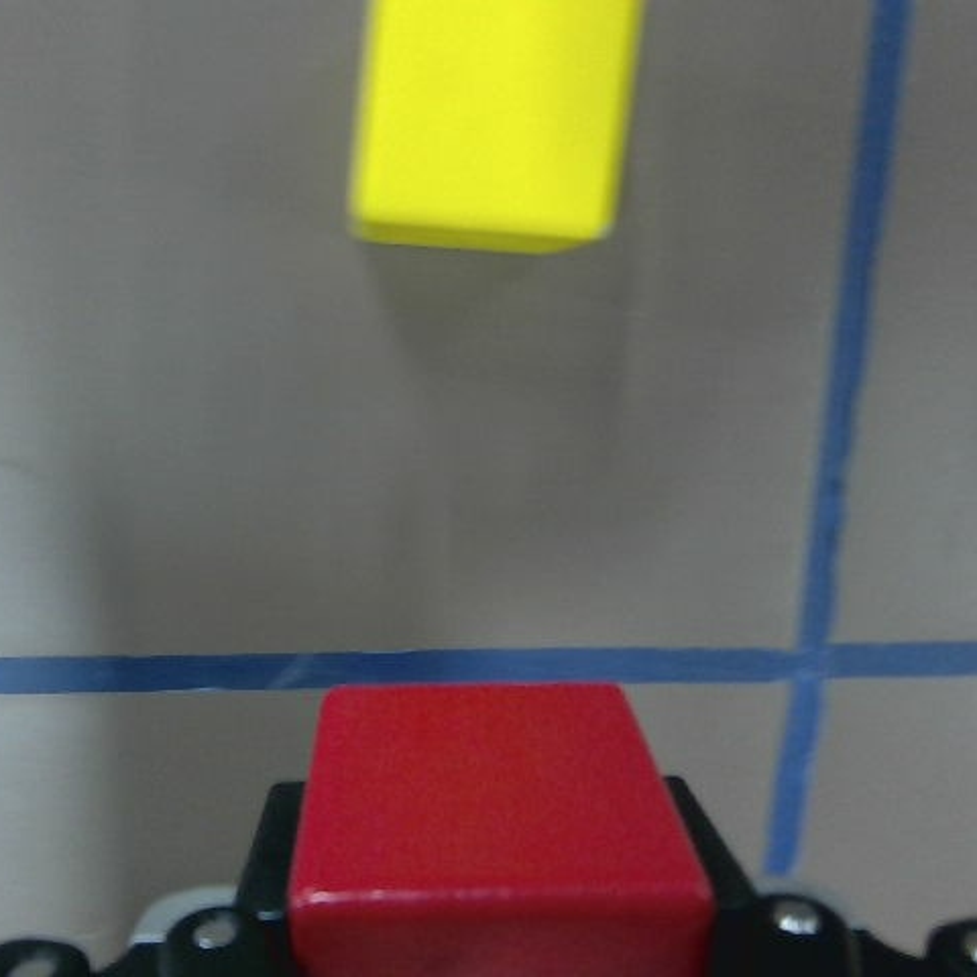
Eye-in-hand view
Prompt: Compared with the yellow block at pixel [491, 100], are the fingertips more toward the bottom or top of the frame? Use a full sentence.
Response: The fingertips are nearer the bottom of the frame than the yellow block at pixel [491, 100].

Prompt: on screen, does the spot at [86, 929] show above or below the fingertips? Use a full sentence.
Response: The spot at [86, 929] appears below the fingertips in the picture.

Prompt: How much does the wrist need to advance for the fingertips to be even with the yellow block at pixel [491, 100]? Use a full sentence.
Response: Only counting the approach direction, the yellow block at pixel [491, 100] is forward of the fingertip plane by 34 millimeters.

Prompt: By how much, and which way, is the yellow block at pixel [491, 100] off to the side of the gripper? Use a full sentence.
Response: Relative to the jaws, the side-to-side position of the yellow block at pixel [491, 100] is 5 millimeters right.

